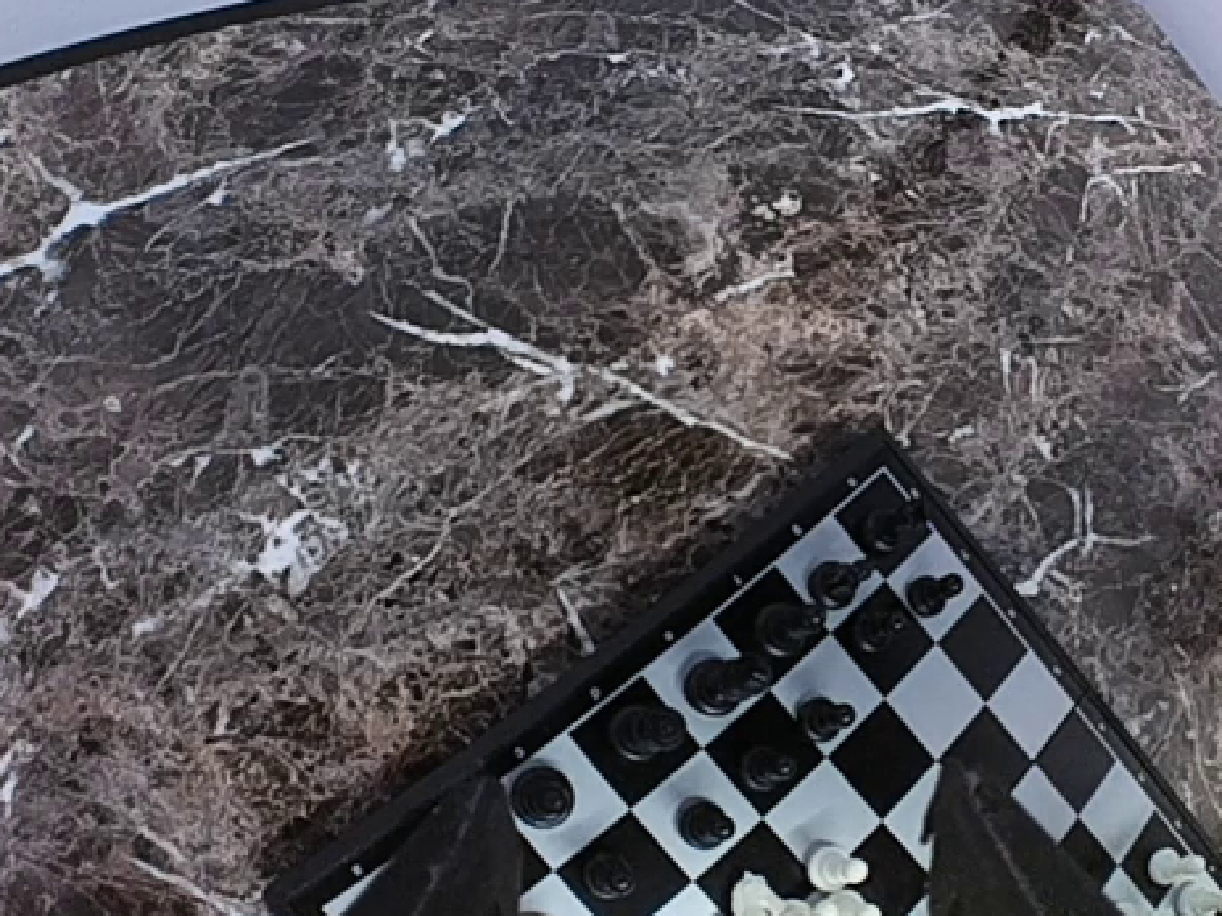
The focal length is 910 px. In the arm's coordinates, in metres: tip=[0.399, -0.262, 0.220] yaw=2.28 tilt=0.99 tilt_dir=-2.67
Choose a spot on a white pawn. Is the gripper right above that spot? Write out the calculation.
White pawn: at (835, 872)
Spot straight below the gripper: (503, 819)
Gap right in the picture ≈ 0.104 m
Gap up in the picture ≈ -0.017 m
Picture right, in the arm's axes = (cos(yaw), sin(yaw)) = (cos(2.28), sin(2.28)) = (-0.651, 0.759)
Picture up, in the arm's axes = (-sin(yaw), cos(yaw)) = (-0.759, -0.651)
Move = gap right × picture right + gap up × picture up = 0.104 × (-0.651, 0.759) + (-0.017) × (-0.759, -0.651) = (-0.055, 0.090) m
New position = tip + move = (0.399, -0.262) + (-0.055, 0.090) = (0.344, -0.172) m
Length of the move = √((-0.055)² + 0.090²) = 0.105 m
Lined up (within 0.02 m)? 0.105 ≥ 0.02, so no
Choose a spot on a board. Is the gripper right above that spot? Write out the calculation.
Board: at (969, 682)
Spot straight below the gripper: (503, 819)
Gap right in the picture ≈ 0.167 m
Gap up in the picture ≈ 0.049 m
Picture right, in the arm's axes = (cos(yaw), sin(yaw)) = (cos(2.28), sin(2.28)) = (-0.651, 0.759)
Picture up, in the arm's axes = (-sin(yaw), cos(yaw)) = (-0.759, -0.651)
Move = gap right × picture right + gap up × picture up = 0.167 × (-0.651, 0.759) + 0.049 × (-0.759, -0.651) = (-0.146, 0.095) m
New position = tip + move = (0.399, -0.262) + (-0.146, 0.095) = (0.253, -0.167) m
Length of the move = √((-0.146)² + 0.095²) = 0.174 m
Lined up (within 0.02 m)? 0.174 ≥ 0.02, so no
